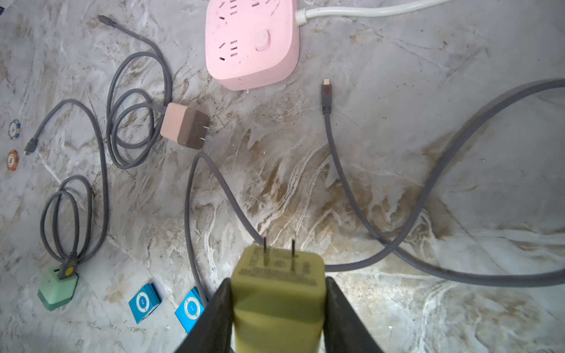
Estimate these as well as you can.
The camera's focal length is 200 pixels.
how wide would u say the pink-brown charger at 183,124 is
I'd put it at 4.7 cm.
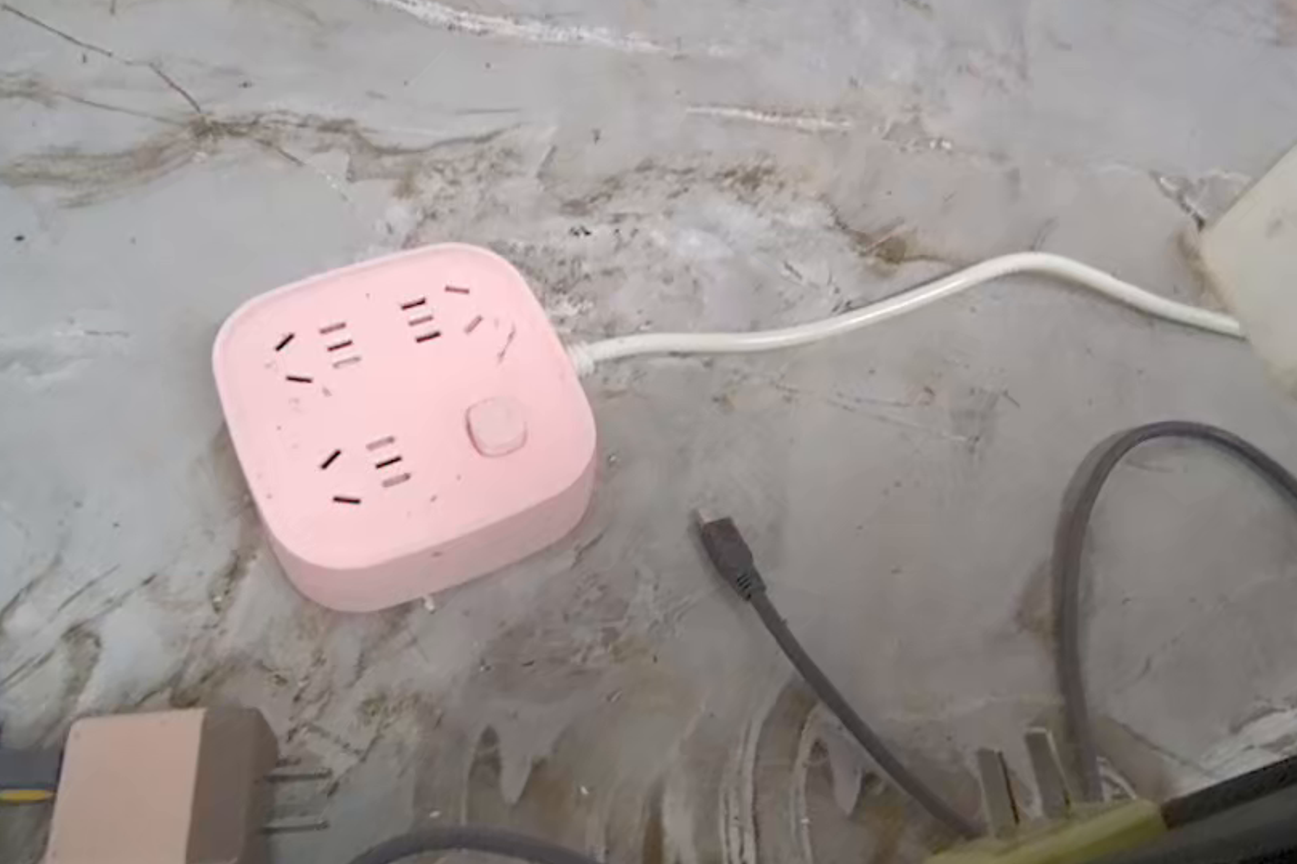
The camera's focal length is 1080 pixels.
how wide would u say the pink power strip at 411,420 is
I'd put it at 9.8 cm.
